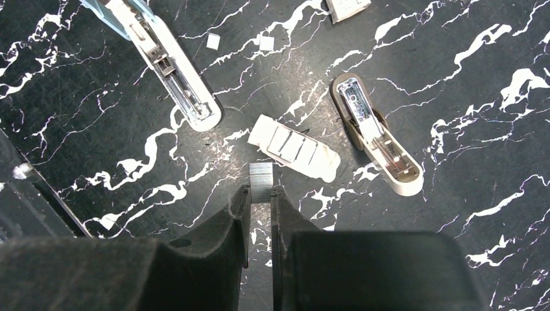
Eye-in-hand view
From the camera's viewpoint, the farther of the staples @ <261, 180> and the surface at <337, 30> is the surface at <337, 30>.
Given the surface at <58, 265> and the surface at <174, 74>, the farther one from the lens is the surface at <174, 74>.
A string stretched from the surface at <106, 130> to the staples @ <261, 180> would measure 19 cm.
The surface at <107, 236> and the surface at <337, 30> sit about 29 cm from each other.
